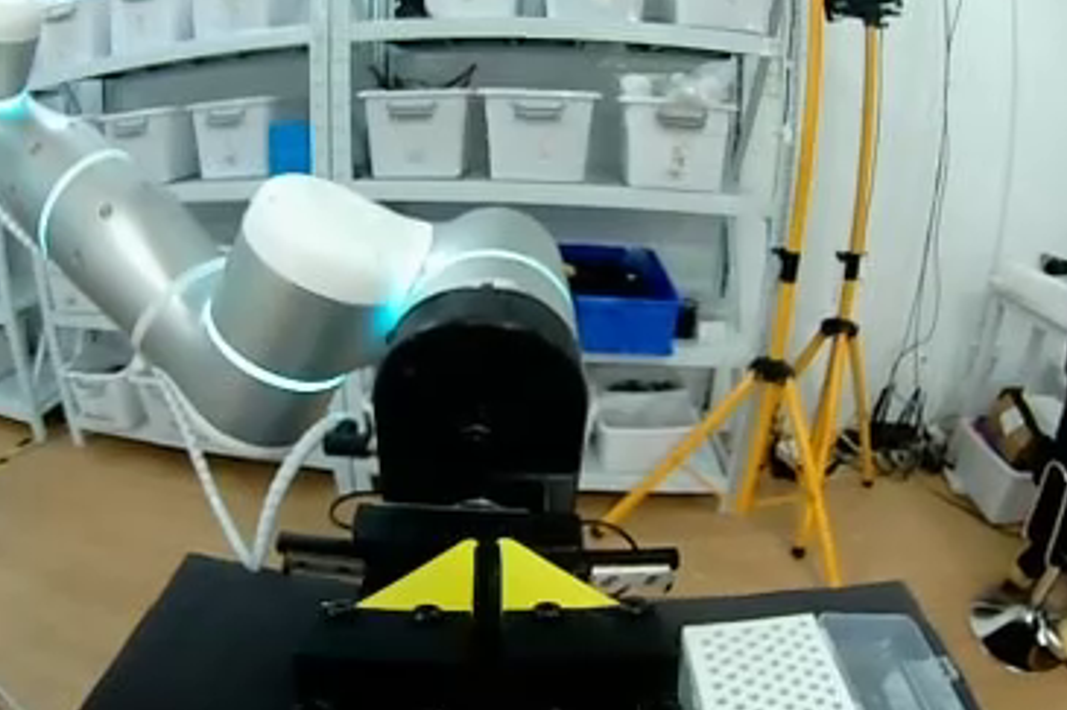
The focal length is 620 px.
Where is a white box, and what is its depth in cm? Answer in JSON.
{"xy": [533, 124], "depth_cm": 144.9}
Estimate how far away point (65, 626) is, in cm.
117.1
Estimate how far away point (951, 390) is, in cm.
207.2
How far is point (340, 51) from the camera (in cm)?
142.6
